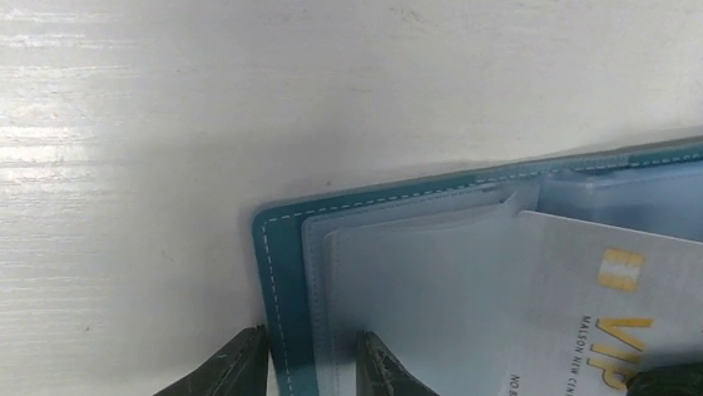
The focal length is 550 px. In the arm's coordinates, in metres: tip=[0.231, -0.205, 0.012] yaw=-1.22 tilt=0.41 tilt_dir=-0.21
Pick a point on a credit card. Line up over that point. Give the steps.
Credit card: at (593, 335)
Spot straight below the gripper: (312, 338)
Offset right in the picture ≈ 0.072 m
Offset up in the picture ≈ 0.004 m
Picture right, in the arm's axes = (cos(yaw), sin(yaw)) = (cos(-1.22), sin(-1.22)) = (0.344, -0.939)
Picture up, in the arm's axes = (-sin(yaw), cos(yaw)) = (0.939, 0.344)
Move = offset right × picture right + offset up × picture up = 0.072 × (0.344, -0.939) + 0.004 × (0.939, 0.344) = (0.029, -0.066) m
Goal = tip + move = (0.231, -0.205) + (0.029, -0.066) = (0.260, -0.271) m
Distance to move = √(0.029² + (-0.066)²) = 0.072 m
Lined up already (within 0.02 m)? 0.072 ≥ 0.02, so no
